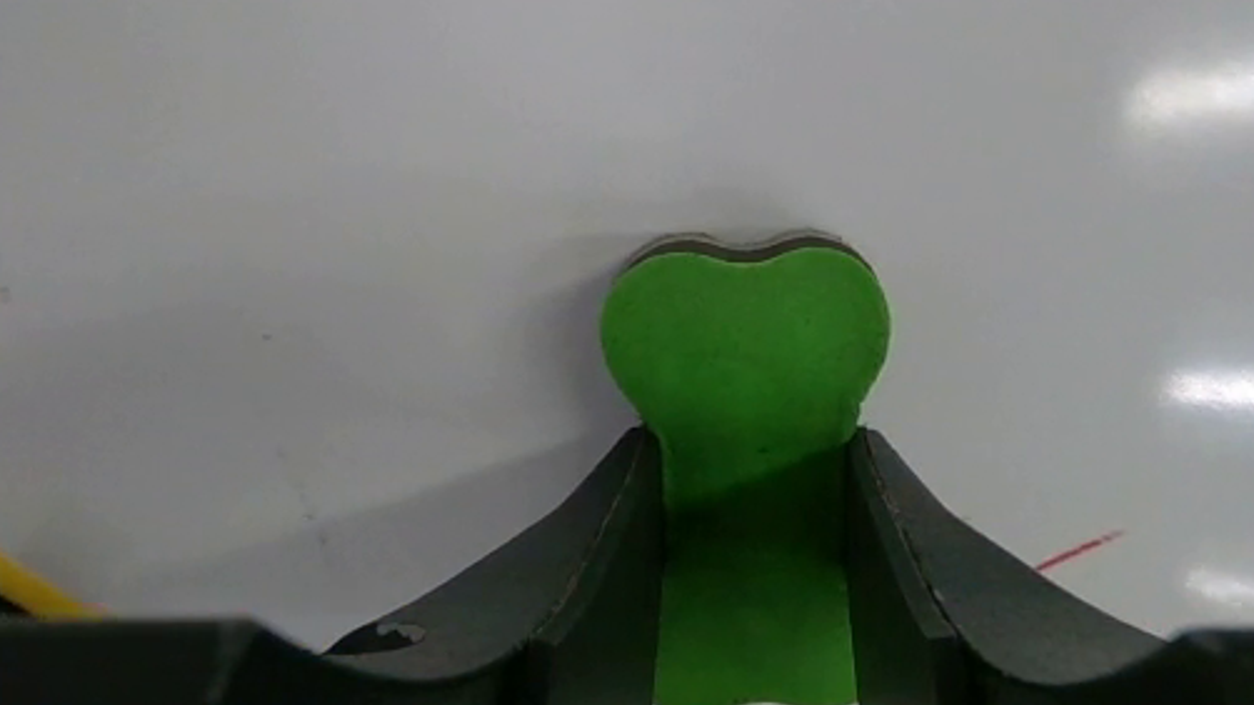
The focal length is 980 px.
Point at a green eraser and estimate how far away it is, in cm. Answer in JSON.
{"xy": [743, 348], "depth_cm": 13.4}
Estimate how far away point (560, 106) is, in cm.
13.7
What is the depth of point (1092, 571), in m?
0.157
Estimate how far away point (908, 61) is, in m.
0.138
